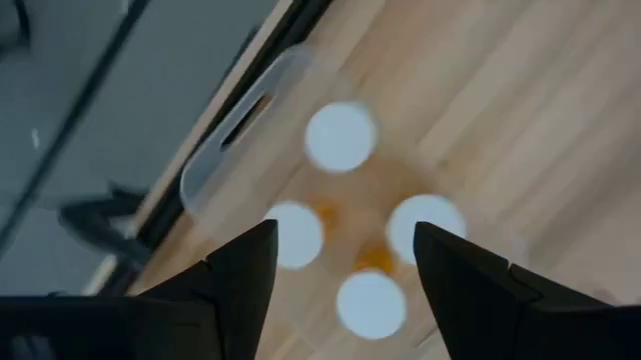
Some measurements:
1. how far is the round white cap at (x=371, y=298) in front of gripper along the direction its pointing
Roughly 2.9 inches.
2. In the eye-in-hand camera, how far vertically is the round white cap at (x=371, y=298) from the gripper's approach line?
Down: 3.4 inches.
3. Relative to my gripper, is the round white cap at (x=371, y=298) on the left or the right?
Right.
